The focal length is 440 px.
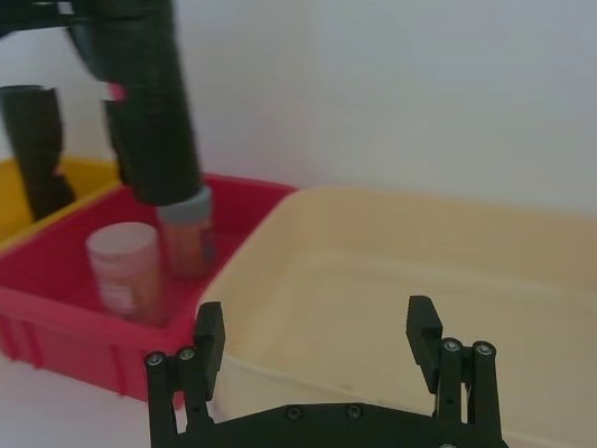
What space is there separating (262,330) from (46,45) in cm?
40.8

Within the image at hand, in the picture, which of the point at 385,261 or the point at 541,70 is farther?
the point at 385,261

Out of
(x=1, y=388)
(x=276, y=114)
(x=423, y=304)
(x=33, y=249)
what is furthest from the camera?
(x=276, y=114)

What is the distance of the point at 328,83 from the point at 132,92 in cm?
22.8

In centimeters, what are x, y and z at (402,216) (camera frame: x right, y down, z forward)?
(10.1, -0.7, 43.0)

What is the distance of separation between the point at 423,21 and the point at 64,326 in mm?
359

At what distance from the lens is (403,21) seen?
0.377 metres

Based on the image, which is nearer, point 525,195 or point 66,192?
point 525,195

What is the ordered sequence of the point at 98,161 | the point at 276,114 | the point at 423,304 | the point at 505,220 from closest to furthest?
the point at 423,304
the point at 505,220
the point at 276,114
the point at 98,161

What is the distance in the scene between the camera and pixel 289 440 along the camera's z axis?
106 millimetres

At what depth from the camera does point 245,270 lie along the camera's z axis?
340mm

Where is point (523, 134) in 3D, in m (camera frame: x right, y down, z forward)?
(0.199, -0.079, 0.388)

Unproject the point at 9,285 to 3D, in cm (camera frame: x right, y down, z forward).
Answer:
(-22.2, 4.7, 33.6)

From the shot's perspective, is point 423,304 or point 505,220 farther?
point 505,220

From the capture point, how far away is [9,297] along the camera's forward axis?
287mm

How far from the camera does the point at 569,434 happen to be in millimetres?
286

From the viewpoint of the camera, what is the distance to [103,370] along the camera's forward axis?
11.63 inches

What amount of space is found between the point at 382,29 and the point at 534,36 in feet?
0.405

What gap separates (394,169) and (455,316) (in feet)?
0.486

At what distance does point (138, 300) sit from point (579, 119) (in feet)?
1.276

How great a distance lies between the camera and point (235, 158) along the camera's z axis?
480 millimetres

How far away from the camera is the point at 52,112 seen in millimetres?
427

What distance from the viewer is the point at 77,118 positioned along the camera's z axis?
1.705 ft
